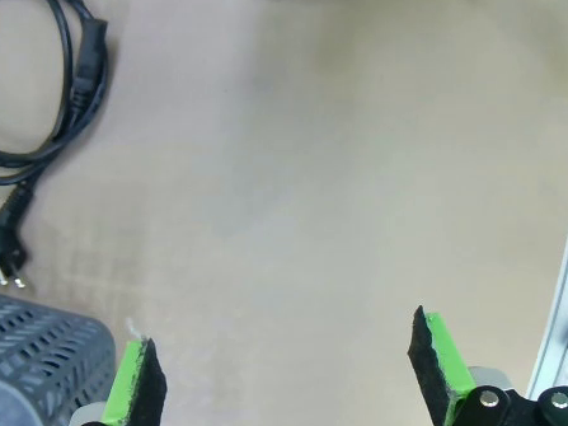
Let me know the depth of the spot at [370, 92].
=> Around 0.283 meters
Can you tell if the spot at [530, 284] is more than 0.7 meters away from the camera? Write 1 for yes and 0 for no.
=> 0
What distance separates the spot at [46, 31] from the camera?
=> Around 0.283 meters
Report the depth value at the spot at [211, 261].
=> Around 0.296 meters
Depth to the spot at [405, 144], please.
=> Around 0.286 meters
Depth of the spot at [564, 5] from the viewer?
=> Around 0.273 meters
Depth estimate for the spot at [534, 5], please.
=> Around 0.274 meters
